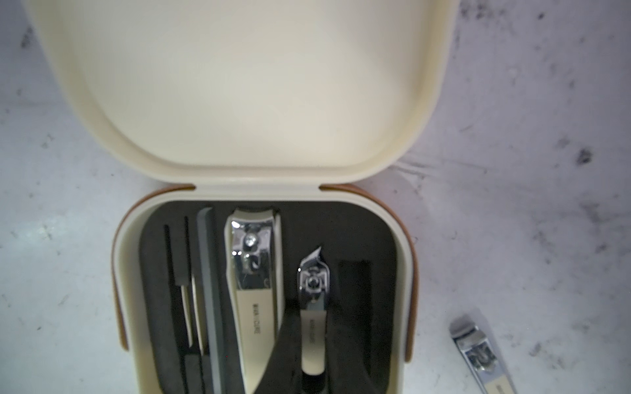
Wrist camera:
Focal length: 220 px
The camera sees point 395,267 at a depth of 0.08 meters.
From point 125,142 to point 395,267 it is 0.10 meters.
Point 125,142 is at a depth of 0.07 meters.
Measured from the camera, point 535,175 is 0.09 meters away.
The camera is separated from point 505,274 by 0.10 meters.
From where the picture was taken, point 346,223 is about 0.08 meters away.
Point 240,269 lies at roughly 0.08 meters from the camera.
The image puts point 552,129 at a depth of 0.09 meters.
